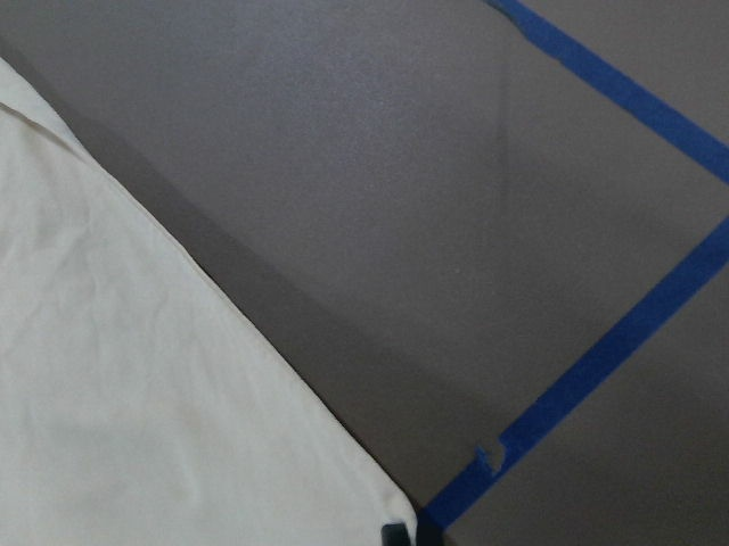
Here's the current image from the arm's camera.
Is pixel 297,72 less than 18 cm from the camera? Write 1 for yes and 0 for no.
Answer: 0
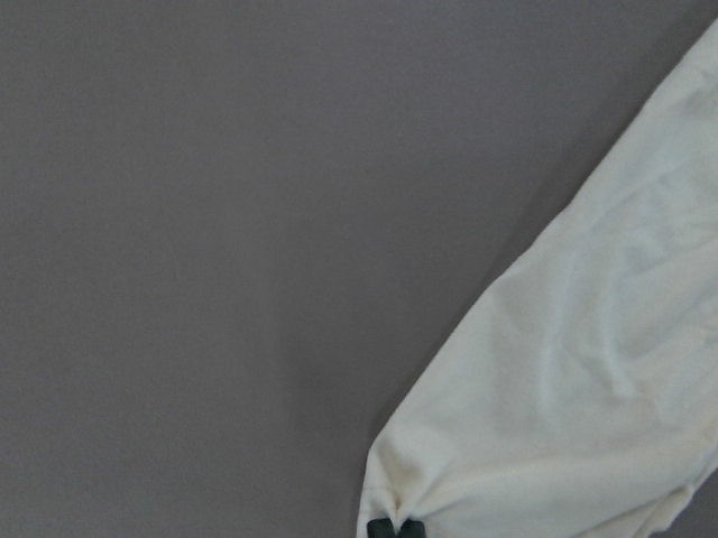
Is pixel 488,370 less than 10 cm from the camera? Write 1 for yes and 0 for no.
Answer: 0
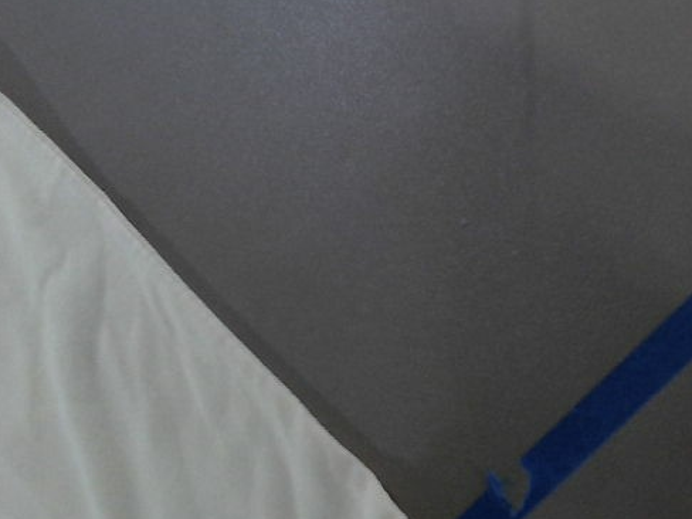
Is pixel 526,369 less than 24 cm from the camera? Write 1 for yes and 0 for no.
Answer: 1
